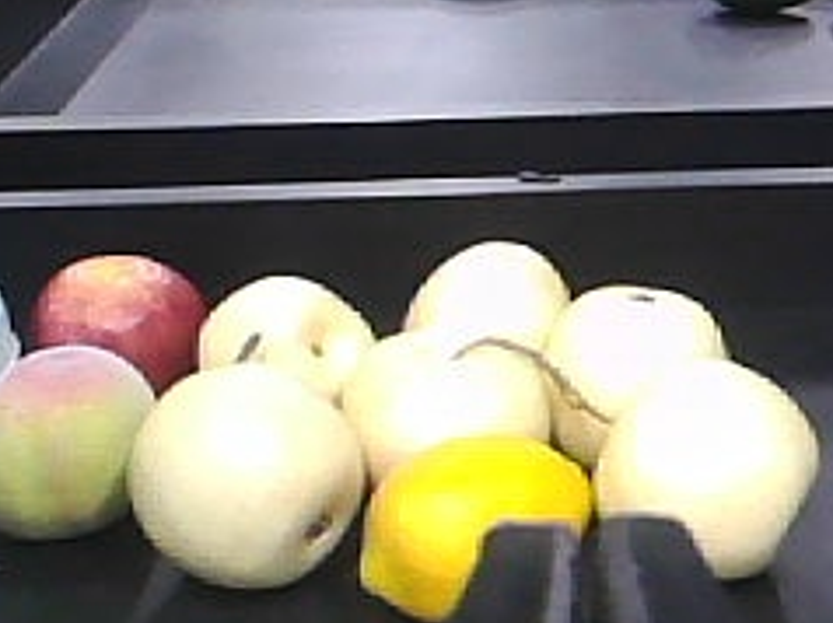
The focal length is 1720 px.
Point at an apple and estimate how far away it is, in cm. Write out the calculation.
Position in the image: (243, 460)
Edge pixels: (151, 414), (338, 538)
Size in the image = √((338 - 151)² + (538 - 414)²) = 224 px
Actual size ≈ 8.3 cm
Depth = focal length · actual size / size in the image = 1720 · 8.3 / 224 = 63.7 cm
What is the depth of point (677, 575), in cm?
10.7
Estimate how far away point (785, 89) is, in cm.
121.9
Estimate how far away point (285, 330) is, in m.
0.720
